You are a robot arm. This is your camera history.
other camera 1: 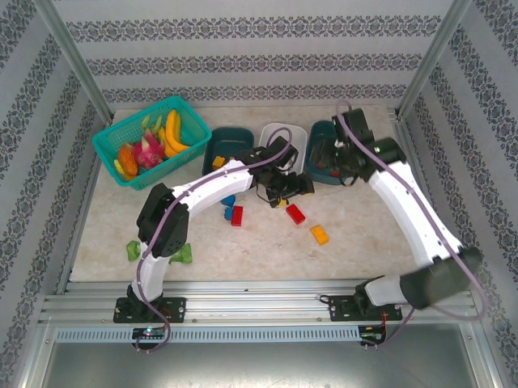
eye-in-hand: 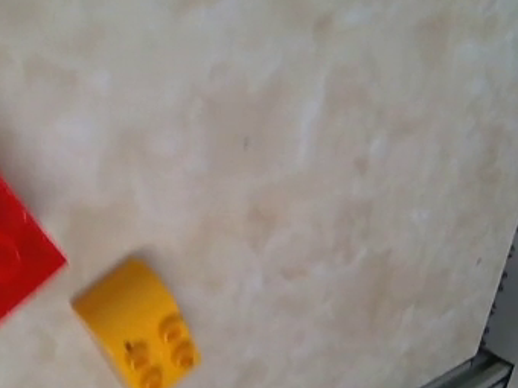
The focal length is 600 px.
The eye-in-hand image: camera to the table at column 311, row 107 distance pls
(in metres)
0.270 meters

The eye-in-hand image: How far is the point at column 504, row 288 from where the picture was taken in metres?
0.573 meters

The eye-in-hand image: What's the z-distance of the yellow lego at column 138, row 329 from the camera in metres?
0.214 meters

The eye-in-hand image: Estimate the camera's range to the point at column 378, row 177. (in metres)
0.324 meters

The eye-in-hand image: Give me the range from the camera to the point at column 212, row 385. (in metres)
0.285 meters

